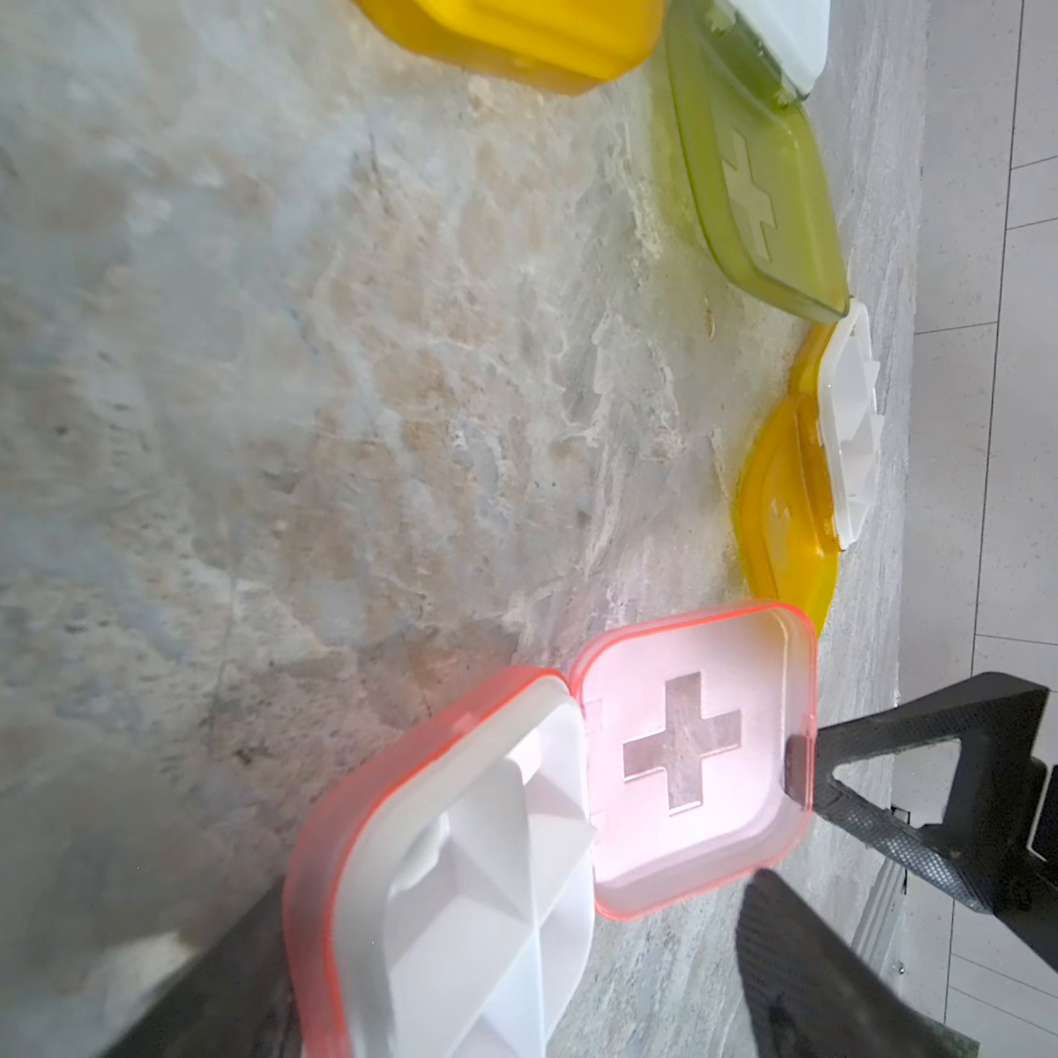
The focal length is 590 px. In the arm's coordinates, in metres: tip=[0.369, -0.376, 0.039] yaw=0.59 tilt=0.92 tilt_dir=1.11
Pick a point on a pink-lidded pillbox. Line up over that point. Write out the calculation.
Pink-lidded pillbox: at (609, 787)
Where the gripper would land: (445, 844)
Error right in the picture ≈ 0.049 m
Error up in the picture ≈ -0.005 m, ignoring height (the point only appears above the landing spot because of the viewpoint)
Picture right, in the arm's axes = (cos(yaw), sin(yaw)) = (cos(0.59), sin(0.59)) = (0.831, 0.556)
Picture up, in the arm's axes = (-sin(yaw), cos(yaw)) = (-0.556, 0.831)
Move = error right × picture right + error up × picture up = 0.049 × (0.831, 0.556) + (-0.005) × (-0.556, 0.831) = (0.043, 0.023) m
New position = tip + move = (0.369, -0.376) + (0.043, 0.023) = (0.412, -0.353) m
Distance to move = √(0.043² + 0.023²) = 0.049 m
Lined up to begin with (within 0.02 m)? 0.049 ≥ 0.02, so no
